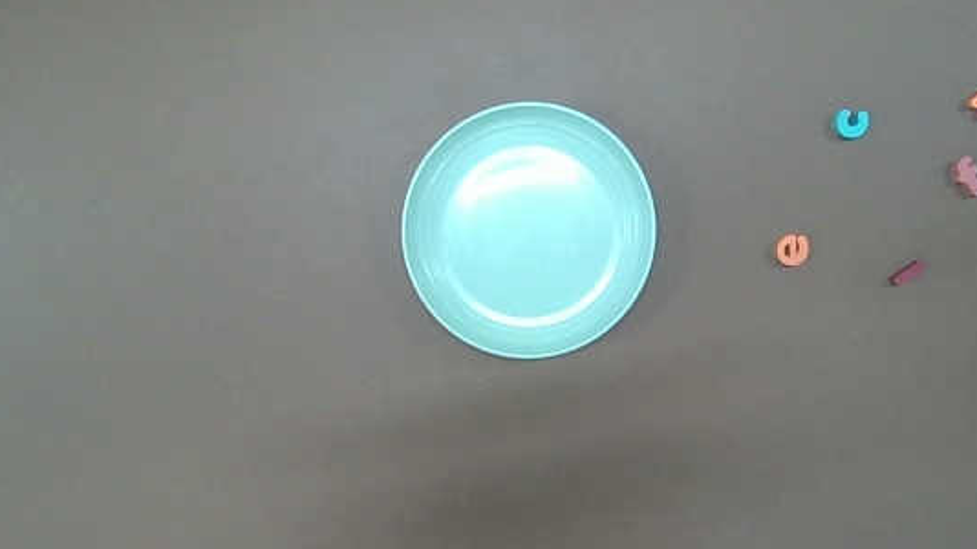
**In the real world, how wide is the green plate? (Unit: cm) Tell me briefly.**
Looks like 19.6 cm.

